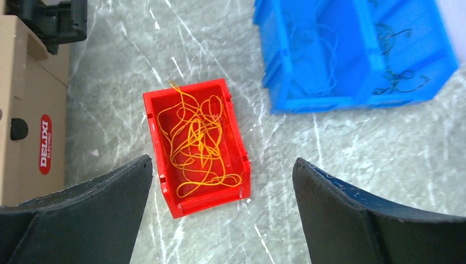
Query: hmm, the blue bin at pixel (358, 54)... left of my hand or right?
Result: right
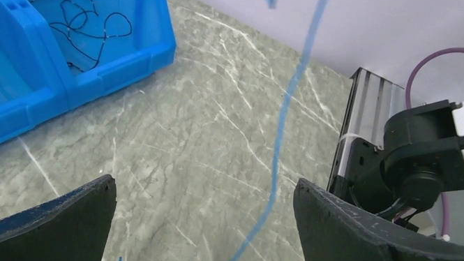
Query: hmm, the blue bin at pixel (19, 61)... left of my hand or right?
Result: left
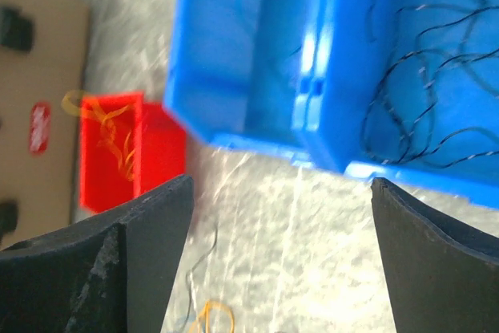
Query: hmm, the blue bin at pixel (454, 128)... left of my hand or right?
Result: right
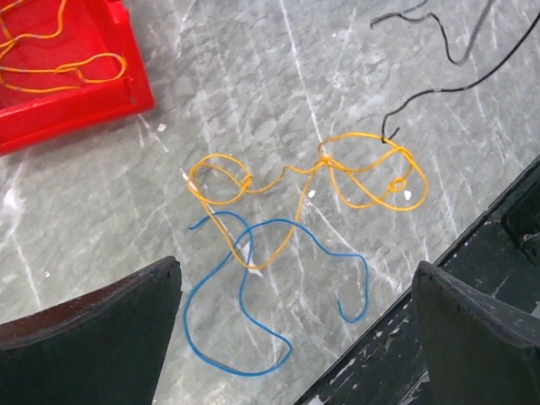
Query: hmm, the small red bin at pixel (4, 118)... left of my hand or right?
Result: left
